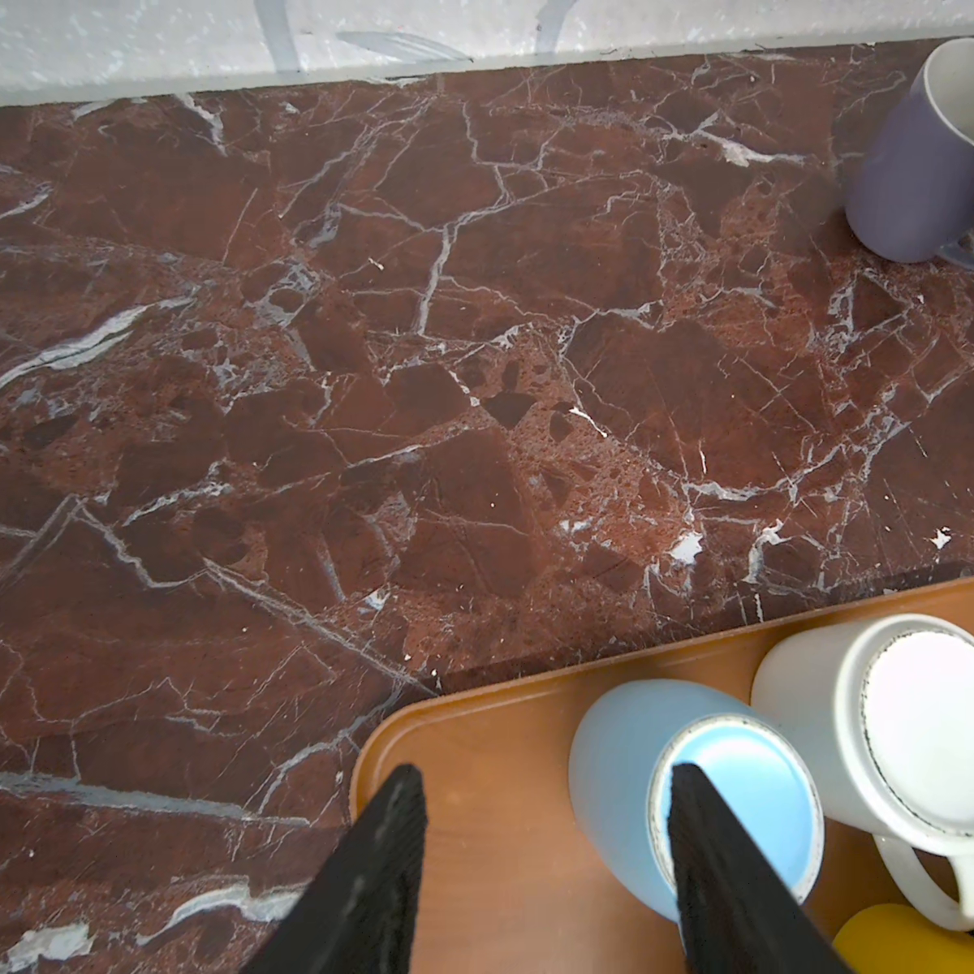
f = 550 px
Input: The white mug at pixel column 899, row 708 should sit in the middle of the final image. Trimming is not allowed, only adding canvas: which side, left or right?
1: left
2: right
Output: 2
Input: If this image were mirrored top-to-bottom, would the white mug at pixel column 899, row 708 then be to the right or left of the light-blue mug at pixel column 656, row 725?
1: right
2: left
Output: 1
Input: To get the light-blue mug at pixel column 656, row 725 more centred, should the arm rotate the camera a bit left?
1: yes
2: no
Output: 2
